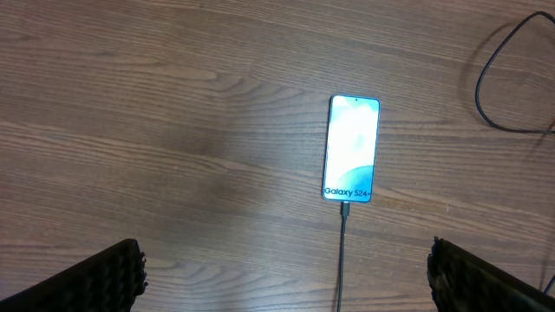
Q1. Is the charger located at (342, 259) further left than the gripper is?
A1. no

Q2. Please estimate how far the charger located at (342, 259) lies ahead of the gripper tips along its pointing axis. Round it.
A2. ~0.25 meters

